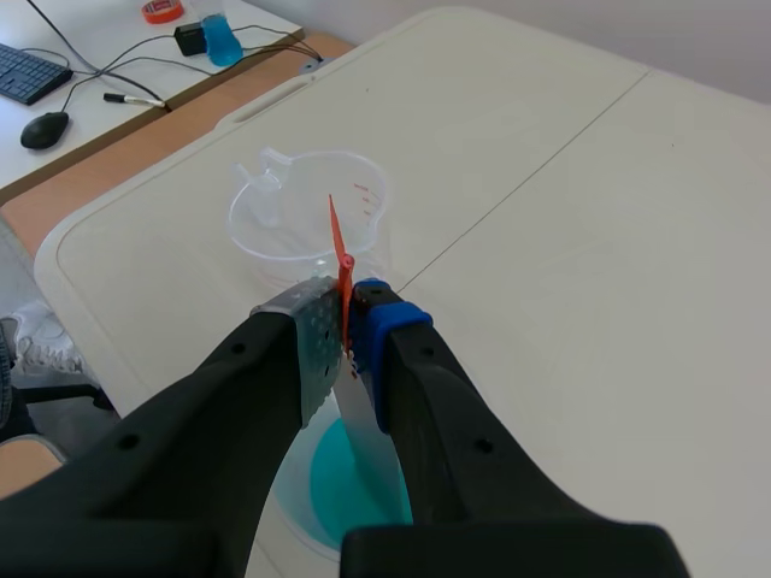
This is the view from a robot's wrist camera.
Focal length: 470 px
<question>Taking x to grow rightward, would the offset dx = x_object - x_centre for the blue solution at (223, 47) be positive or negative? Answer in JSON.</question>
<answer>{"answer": "negative"}</answer>
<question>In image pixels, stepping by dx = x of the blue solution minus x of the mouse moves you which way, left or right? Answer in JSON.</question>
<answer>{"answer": "right"}</answer>
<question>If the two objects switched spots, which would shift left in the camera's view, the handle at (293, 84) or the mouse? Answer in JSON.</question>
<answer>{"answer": "the handle"}</answer>
